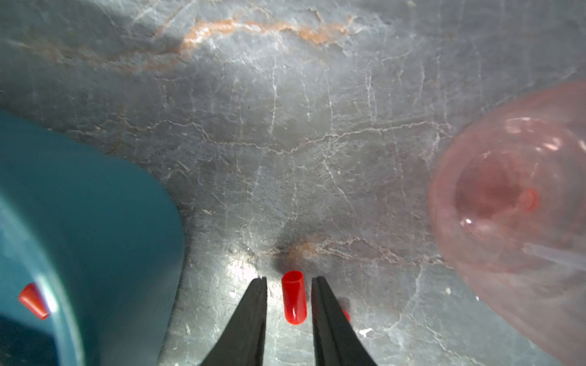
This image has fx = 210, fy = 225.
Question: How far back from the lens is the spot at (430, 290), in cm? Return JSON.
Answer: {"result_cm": 10.7}

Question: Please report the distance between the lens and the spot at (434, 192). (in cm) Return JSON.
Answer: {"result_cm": 10.0}

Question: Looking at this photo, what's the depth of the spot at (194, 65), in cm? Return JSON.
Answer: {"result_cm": 10.1}

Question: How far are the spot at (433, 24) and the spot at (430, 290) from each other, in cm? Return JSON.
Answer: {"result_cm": 12.0}

